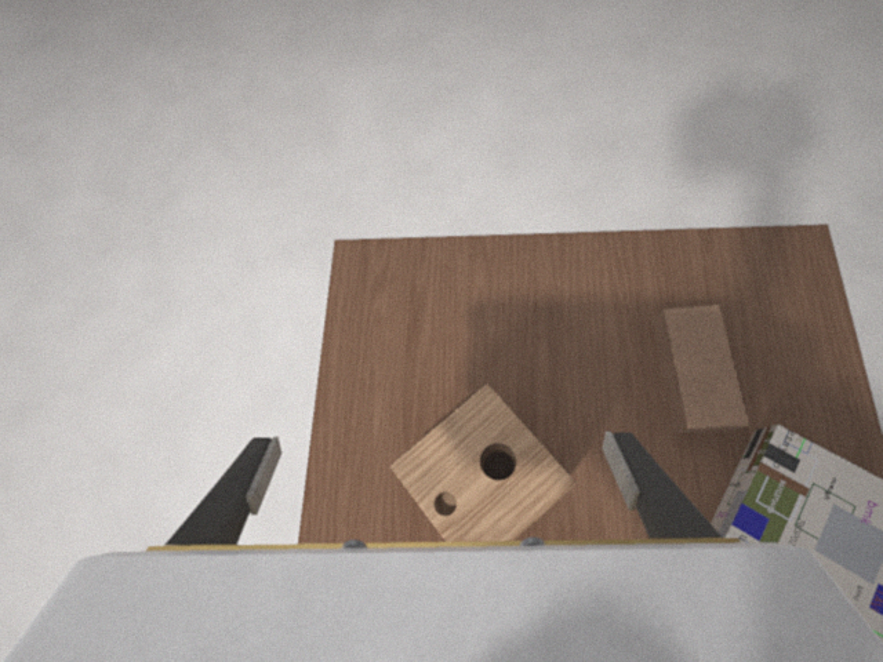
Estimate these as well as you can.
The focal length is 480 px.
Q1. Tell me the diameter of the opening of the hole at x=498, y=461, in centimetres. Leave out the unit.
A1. 2.2

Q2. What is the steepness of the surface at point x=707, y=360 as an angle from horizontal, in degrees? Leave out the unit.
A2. 0

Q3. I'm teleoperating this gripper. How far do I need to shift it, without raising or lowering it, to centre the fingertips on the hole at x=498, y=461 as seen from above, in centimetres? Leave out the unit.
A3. 1.6

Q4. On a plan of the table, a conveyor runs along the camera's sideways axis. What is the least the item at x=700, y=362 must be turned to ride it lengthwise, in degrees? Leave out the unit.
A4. 88

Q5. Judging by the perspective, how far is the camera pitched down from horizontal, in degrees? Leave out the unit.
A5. 70

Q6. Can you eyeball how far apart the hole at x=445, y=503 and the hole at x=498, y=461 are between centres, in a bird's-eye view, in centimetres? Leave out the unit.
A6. 4.0

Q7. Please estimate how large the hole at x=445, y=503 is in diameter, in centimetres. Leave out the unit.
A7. 1.4

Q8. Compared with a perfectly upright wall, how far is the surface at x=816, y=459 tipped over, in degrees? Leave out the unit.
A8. 90

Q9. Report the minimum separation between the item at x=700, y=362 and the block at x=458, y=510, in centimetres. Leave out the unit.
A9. 8.7

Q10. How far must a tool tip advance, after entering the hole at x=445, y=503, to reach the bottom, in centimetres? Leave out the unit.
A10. 1.5

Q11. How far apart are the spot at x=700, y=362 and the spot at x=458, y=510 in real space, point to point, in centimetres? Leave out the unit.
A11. 19.3

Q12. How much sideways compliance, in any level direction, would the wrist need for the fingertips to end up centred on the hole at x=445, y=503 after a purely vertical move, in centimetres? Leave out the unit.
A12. 2.6

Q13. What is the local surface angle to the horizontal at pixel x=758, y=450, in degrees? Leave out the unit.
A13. 89

